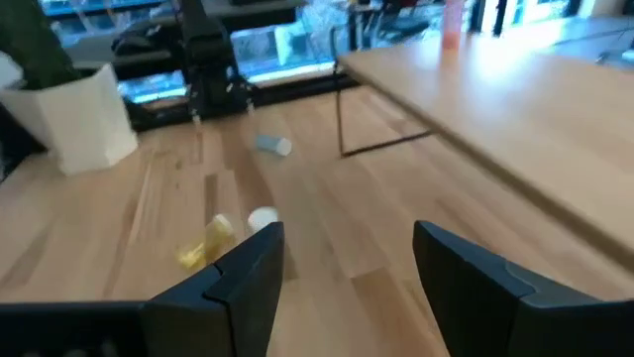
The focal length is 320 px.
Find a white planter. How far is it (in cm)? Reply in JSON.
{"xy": [73, 114], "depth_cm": 45.6}
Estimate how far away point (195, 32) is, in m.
0.568
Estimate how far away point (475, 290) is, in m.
0.071
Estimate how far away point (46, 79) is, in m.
0.445
